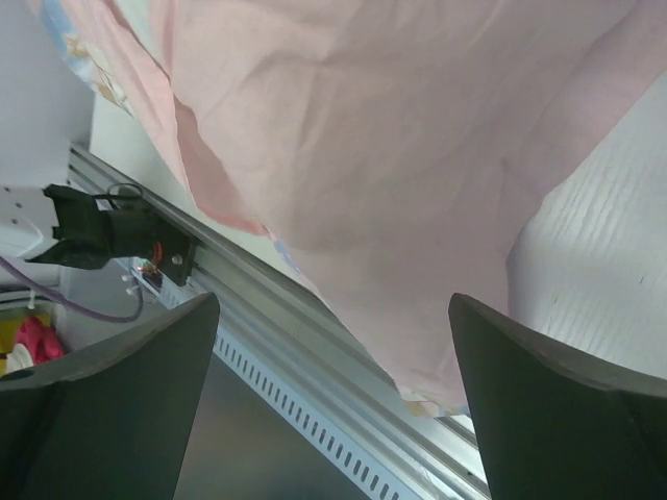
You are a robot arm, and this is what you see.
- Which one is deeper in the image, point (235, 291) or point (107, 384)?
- point (235, 291)
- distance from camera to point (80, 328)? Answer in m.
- 0.75 metres
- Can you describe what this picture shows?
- A robot gripper's two dark fingers are over a pale pink cloth spread on a white surface, with metal rails along its edge and part of a black and white device at the left.
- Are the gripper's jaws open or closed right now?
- The gripper is open, with a wide gap between its two dark fingers.
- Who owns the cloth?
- I can't tell from the photo who owns it.
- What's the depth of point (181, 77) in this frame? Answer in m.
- 0.15 metres
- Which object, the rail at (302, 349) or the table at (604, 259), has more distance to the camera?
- the rail
